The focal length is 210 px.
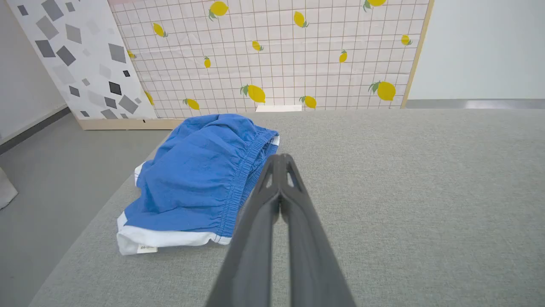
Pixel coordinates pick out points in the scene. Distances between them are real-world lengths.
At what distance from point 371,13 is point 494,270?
2.737ft

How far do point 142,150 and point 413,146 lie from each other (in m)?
1.132

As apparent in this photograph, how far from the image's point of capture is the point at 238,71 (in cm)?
92.4

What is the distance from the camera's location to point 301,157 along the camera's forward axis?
1.087 ft

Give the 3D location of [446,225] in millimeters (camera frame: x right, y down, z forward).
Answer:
(194, 90, 222)

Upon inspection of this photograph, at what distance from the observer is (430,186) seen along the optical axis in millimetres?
265

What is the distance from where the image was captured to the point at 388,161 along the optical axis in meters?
0.306

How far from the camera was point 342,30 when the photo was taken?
786 millimetres

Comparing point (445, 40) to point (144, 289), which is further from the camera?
point (445, 40)

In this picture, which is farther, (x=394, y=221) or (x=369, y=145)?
(x=369, y=145)

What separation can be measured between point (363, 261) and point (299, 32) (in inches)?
32.24

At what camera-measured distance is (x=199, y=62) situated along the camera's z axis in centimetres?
91.6

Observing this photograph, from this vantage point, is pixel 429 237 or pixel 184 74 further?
pixel 184 74

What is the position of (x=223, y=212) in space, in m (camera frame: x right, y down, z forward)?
(-0.053, 0.075, 0.227)

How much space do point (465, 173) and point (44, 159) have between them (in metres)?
1.691

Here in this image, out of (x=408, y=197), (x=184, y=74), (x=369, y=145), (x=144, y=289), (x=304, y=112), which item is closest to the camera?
(x=144, y=289)

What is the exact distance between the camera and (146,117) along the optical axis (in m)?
1.130

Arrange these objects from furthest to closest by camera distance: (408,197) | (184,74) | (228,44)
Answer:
(184,74) > (228,44) > (408,197)

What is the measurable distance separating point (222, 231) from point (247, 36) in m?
0.814

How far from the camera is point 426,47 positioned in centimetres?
93.4

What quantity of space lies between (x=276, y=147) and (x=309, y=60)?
2.085 feet

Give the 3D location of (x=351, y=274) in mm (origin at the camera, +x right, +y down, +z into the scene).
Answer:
(78, 126, 198)

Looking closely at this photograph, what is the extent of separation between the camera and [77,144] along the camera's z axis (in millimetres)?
1150
